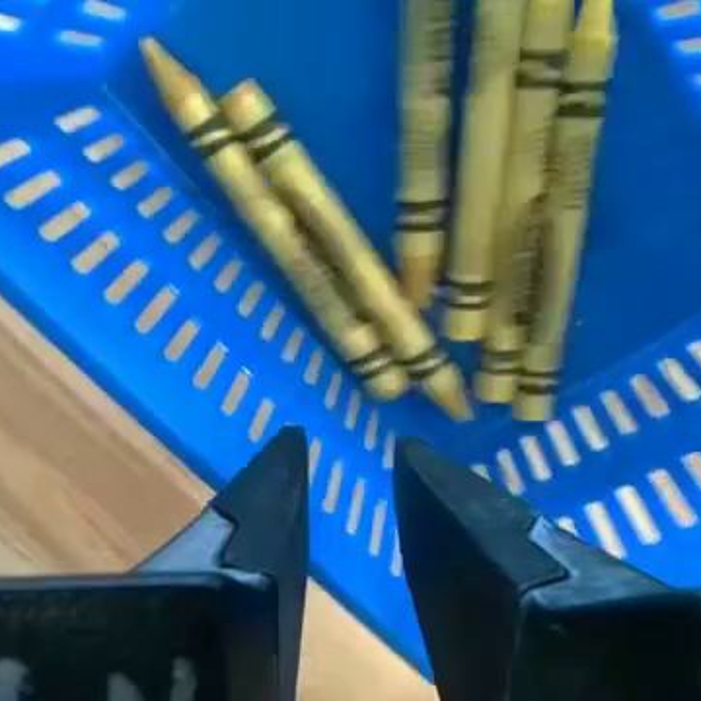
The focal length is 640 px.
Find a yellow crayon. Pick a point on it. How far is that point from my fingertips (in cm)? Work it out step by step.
Where the fingertips would meet: pixel (367, 460), depth ≈ 10.9 cm
Yellow crayon: pixel (265, 215), depth ≈ 13.8 cm
Forward = object depth - fingertip depth = 13.8 - 10.9 = 2.9 cm
Right of the fingertips ≈ -1.9 cm
Down from the fingertips ≈ -4.8 cm
Straight-line distance = sqrt(forward^2 + right^2 + down^2) = sqrt(2.9^2 + (-1.9)^2 + (-4.8)^2) = 5.9 cm
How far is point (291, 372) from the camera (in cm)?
14.2
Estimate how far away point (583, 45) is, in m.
0.12
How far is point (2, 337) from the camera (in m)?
0.17
